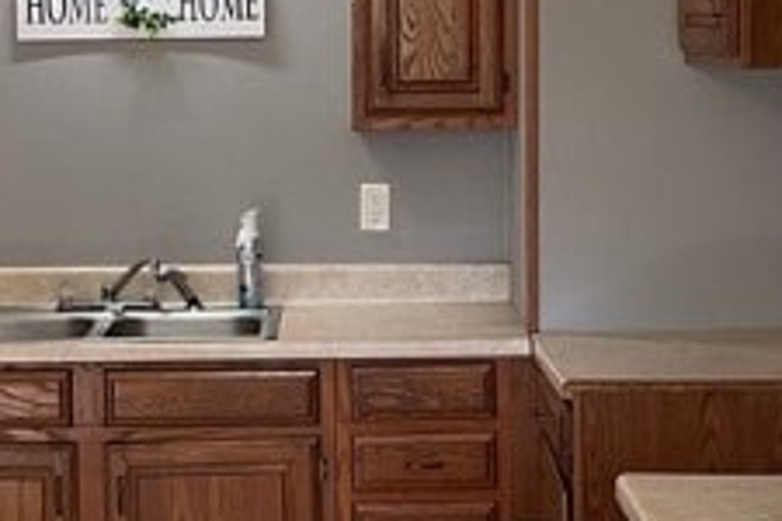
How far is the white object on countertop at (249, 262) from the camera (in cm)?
443.4
